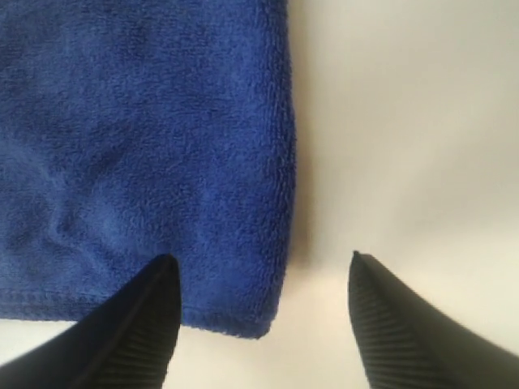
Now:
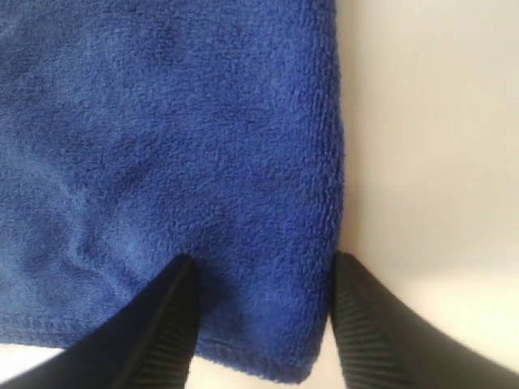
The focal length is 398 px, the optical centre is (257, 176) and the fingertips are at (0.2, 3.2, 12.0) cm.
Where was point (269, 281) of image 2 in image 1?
[232, 250]
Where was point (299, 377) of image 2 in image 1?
[258, 332]
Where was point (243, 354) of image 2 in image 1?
[209, 314]
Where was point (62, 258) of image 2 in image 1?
[43, 236]
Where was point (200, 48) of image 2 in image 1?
[169, 45]
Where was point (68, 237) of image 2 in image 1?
[48, 216]
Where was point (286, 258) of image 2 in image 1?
[246, 230]
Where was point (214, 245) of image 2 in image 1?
[182, 221]
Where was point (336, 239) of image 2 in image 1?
[290, 212]
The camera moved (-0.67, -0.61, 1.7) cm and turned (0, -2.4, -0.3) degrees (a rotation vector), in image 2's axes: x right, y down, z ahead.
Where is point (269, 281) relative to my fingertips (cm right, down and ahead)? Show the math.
Same point in image 1: (232, 250)
Lens distortion: small
With the camera's turn undone = (232, 250) rotated by (0, 2.4, 0.3) degrees = (248, 250)
Parallax in y = 250 - 281 = -31 px
Pixels from centre = 250 - 176 = 74 px
Depth = (focal length × move down - pixels from centre × move ahead) / parallax = (398 × (-0.61) - 74 × 1.7) / (-31) = (-242.78 - 125.8) / (-31) = -368.58 / (-31) = 11.9 cm
Right of the camera = (x - centre x) × depth / focal length = (269 - 257) × 11.9 / 398 = 0.4 cm
Down from the camera = (y - centre y) × depth / focal length = (281 - 176) × 11.9 / 398 = 3.1 cm
From the fingertips = (right, down, depth) - fingertips = (0.4, 3.1, 11.9) - (0.2, 3.2, 12.0) = (0.2, -0.1, -0.1) cm
Between the fingers? yes
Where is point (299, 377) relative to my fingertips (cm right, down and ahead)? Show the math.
Same point in image 1: (258, 332)
Lens distortion: small
With the camera's turn undone = (258, 332) rotated by (0, 2.4, 0.3) degrees = (274, 332)
Parallax in y = 332 - 377 = -45 px
Pixels from centre = 332 - 176 = 156 px
Depth = (focal length × move down - pixels from centre × move ahead) / parallax = (398 × (-0.61) - 156 × 1.7) / (-45) = (-242.78 - 265.2) / (-45) = -507.98 / (-45) = 11.3 cm
Right of the camera = (x - centre x) × depth / focal length = (299 - 257) × 11.3 / 398 = 1.2 cm
Down from the camera = (y - centre y) × depth / focal length = (377 - 176) × 11.3 / 398 = 5.7 cm
From the fingertips = (right, down, depth) - fingertips = (1.2, 5.7, 11.3) - (0.2, 3.2, 12.0) = (1.0, 2.5, -0.7) cm
Between the fingers? no
